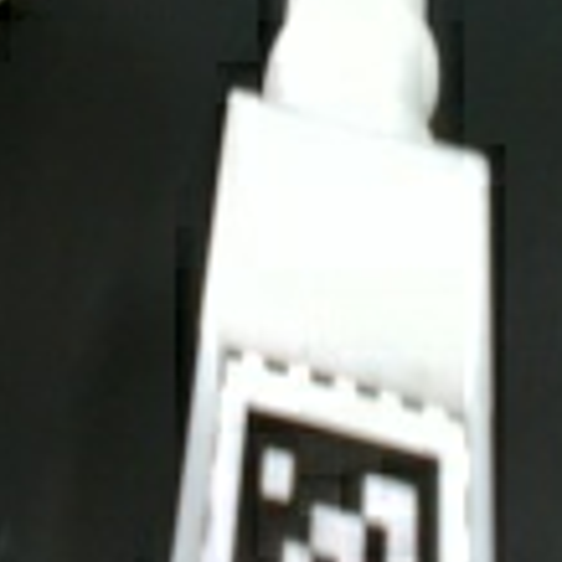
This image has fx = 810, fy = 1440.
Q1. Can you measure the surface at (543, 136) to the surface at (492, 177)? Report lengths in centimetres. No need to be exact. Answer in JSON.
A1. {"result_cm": 1}

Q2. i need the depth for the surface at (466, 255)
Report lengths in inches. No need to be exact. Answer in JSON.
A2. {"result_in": 4}

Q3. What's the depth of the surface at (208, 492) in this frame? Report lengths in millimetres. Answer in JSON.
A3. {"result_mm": 81}

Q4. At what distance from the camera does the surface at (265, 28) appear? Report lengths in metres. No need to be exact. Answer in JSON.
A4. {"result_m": 0.14}

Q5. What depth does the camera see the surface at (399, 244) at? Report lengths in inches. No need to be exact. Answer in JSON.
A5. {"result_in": 4}

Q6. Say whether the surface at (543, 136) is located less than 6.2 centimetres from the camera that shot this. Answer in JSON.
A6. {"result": false}

